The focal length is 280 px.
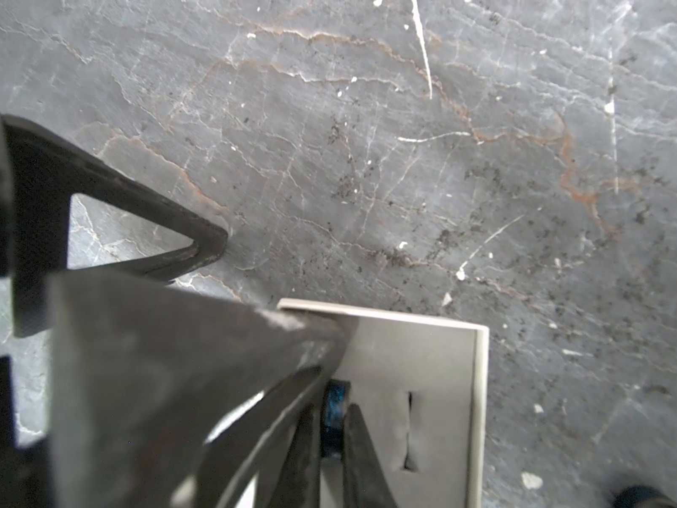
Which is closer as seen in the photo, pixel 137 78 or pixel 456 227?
pixel 456 227

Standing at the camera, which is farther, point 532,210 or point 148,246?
point 148,246

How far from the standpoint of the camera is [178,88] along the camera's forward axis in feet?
0.51

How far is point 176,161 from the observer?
151 millimetres

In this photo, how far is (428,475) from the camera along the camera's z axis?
4.33 inches

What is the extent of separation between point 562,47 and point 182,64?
0.19 m

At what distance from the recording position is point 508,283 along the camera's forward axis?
4.91 inches

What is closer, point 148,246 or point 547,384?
point 547,384

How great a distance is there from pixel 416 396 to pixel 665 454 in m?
0.10

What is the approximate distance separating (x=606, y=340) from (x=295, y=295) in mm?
134

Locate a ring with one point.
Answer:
(333,412)

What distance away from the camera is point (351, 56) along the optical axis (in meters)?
0.14

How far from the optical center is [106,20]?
165 mm

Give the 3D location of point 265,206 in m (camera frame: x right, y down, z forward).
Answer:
(-0.037, -0.022, 0.143)

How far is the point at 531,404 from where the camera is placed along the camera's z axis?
120 mm

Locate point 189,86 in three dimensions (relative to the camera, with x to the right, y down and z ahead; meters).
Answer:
(-0.081, -0.085, 0.154)

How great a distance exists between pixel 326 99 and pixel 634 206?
14.4 centimetres

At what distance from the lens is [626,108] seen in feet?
0.41
